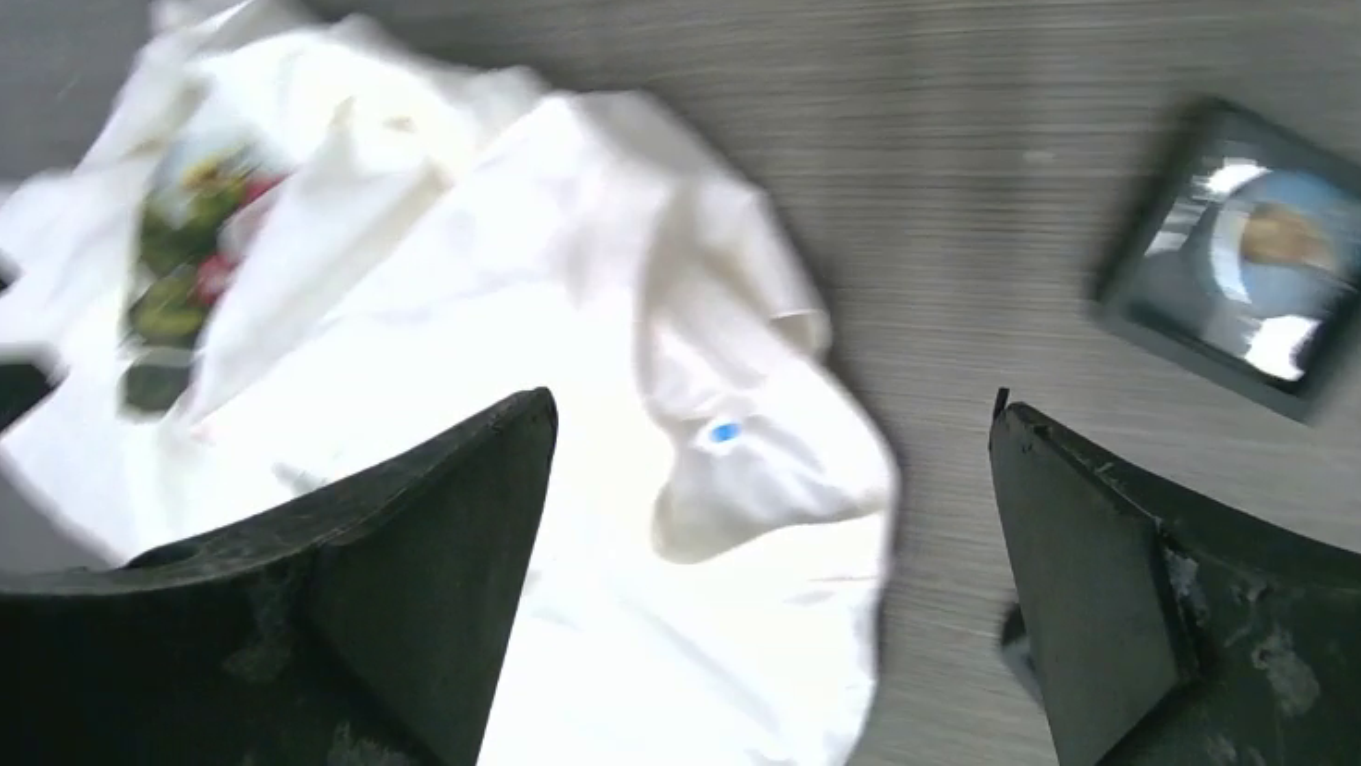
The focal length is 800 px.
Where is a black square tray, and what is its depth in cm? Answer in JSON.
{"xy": [1164, 211], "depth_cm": 23.7}
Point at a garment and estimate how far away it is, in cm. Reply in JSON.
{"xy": [551, 230], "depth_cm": 25.5}
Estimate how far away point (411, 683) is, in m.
0.093
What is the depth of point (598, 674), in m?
0.357
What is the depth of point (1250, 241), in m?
0.230
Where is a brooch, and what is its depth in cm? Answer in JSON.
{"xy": [1271, 252], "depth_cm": 22.9}
